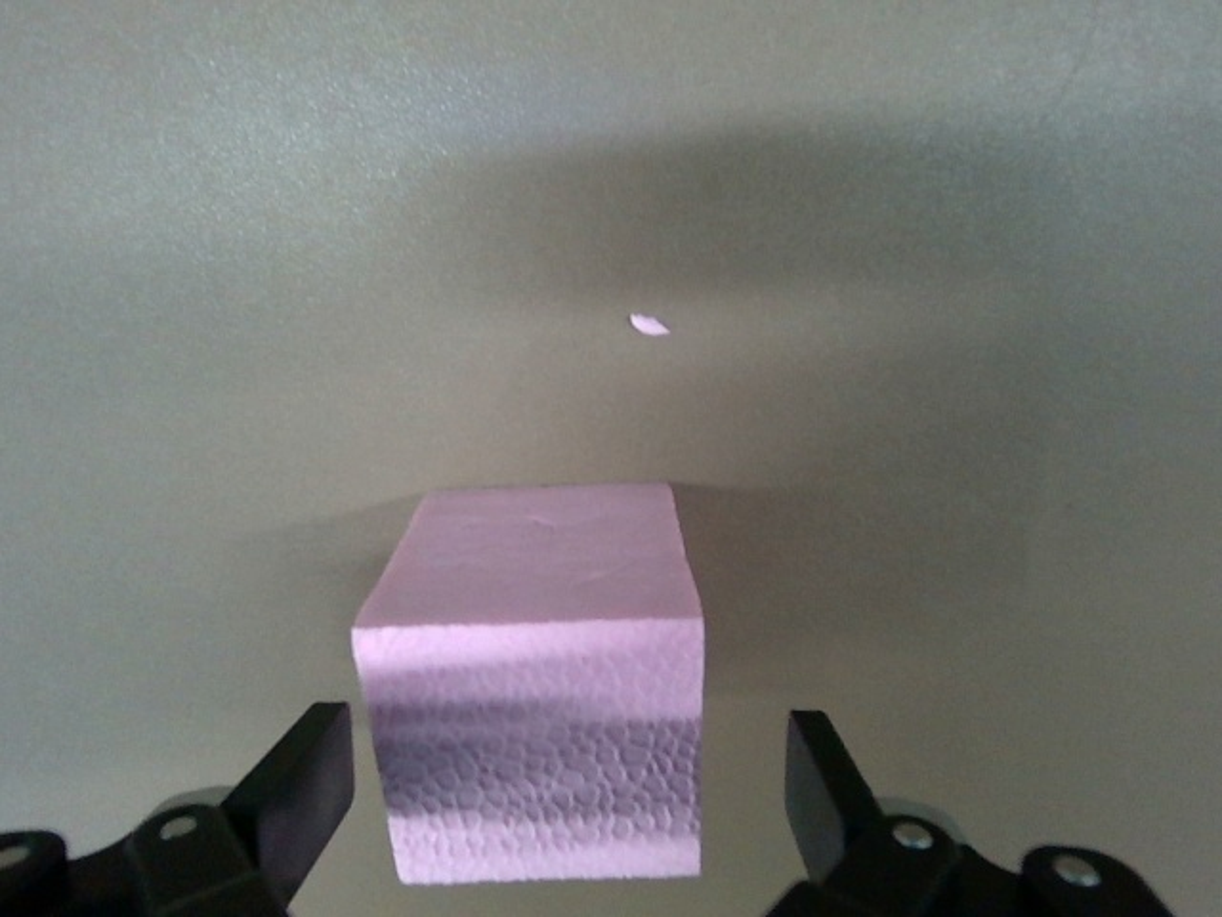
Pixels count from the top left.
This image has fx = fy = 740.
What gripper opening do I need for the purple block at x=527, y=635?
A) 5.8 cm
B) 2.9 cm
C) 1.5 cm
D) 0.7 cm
A) 5.8 cm
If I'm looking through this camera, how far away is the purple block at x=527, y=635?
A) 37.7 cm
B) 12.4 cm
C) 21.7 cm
B) 12.4 cm
